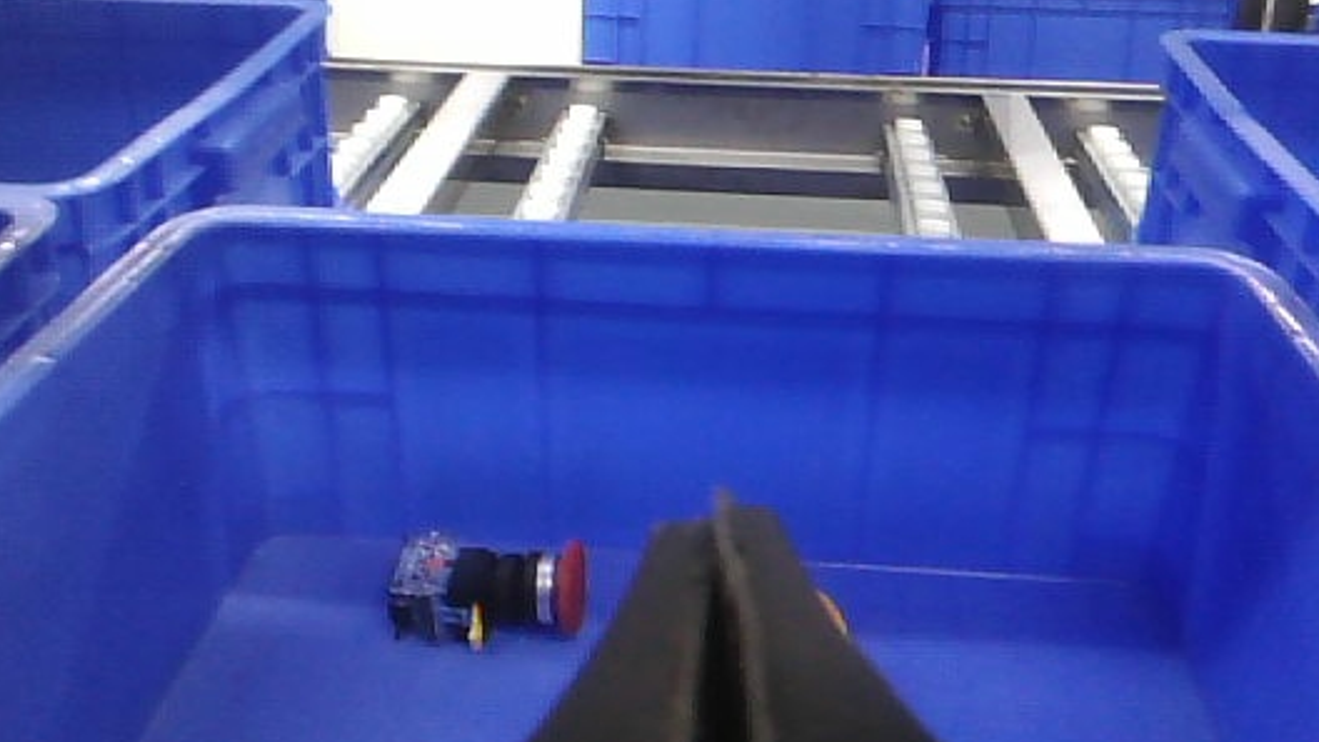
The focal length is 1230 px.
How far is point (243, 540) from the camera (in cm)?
53.7
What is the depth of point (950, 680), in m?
0.494
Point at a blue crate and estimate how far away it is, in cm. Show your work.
Position in the image: (658, 6)
Edges: (586, 6), (925, 17)
Apparent size = √((925 − 586)² + (17 − 6)²) = 339 px
Physical size ≈ 41.4 cm
Depth = focal length × physical size ÷ apparent size = 1230 × 41.4 ÷ 339 = 150.2 cm
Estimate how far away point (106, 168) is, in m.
0.536
